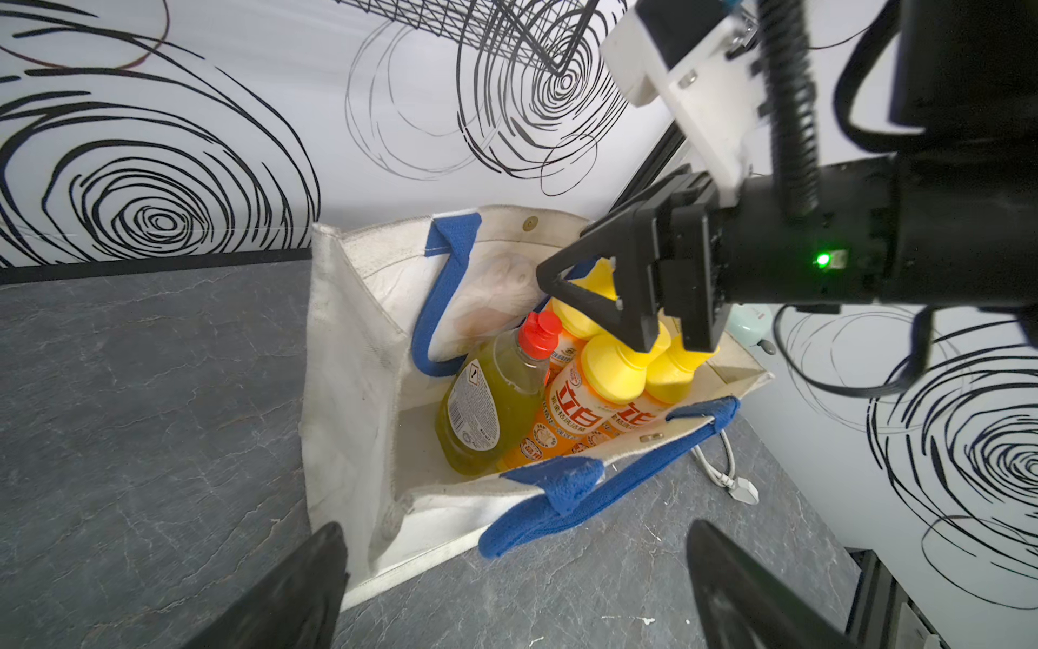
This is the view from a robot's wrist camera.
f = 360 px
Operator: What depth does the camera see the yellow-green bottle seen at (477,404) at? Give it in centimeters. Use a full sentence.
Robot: In this image, the depth of the yellow-green bottle seen at (477,404) is roughly 32.3 centimeters.
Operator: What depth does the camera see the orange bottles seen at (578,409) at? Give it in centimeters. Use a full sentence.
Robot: In this image, the depth of the orange bottles seen at (578,409) is roughly 28.8 centimeters.
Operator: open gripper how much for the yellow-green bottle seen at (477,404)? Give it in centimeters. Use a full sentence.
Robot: Edge to edge, the yellow-green bottle seen at (477,404) spans 8.0 centimeters.
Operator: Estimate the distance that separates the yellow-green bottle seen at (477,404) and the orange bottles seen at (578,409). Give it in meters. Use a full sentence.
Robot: A string stretched from the yellow-green bottle seen at (477,404) to the orange bottles seen at (578,409) would measure 0.091 meters.
